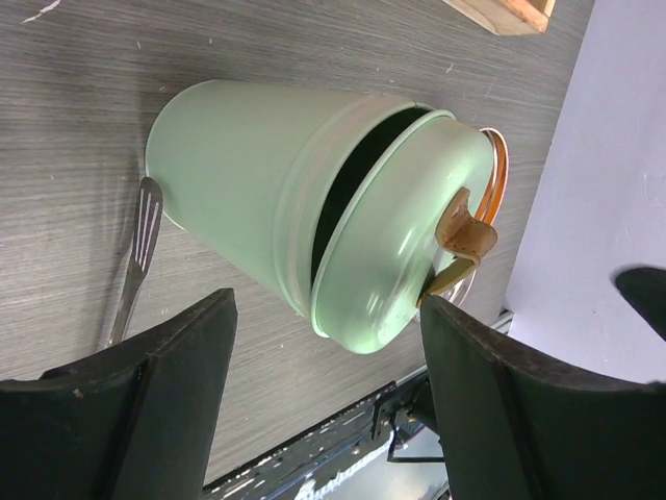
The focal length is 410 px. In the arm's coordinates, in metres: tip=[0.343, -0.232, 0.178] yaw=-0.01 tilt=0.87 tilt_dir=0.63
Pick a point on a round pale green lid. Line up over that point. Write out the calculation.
Round pale green lid: at (382, 252)
Where the gripper would land: (320, 294)
Gap right in the image ≈ 0.011 m
Gap up in the image ≈ 0.020 m
Image right, in the arm's axes = (cos(yaw), sin(yaw)) = (cos(-0.01), sin(-0.01)) = (1.000, -0.010)
Image up, in the arm's axes = (-sin(yaw), cos(yaw)) = (0.010, 1.000)
Move = gap right × image right + gap up × image up = 0.011 × (1.000, -0.010) + 0.020 × (0.010, 1.000) = (0.011, 0.020) m
Goal = tip + move = (0.343, -0.232) + (0.011, 0.020) = (0.354, -0.212) m
Length of the move = √(0.011² + 0.020²) = 0.023 m
Lined up already (within 0.02 m)? 0.023 ≥ 0.02, so no
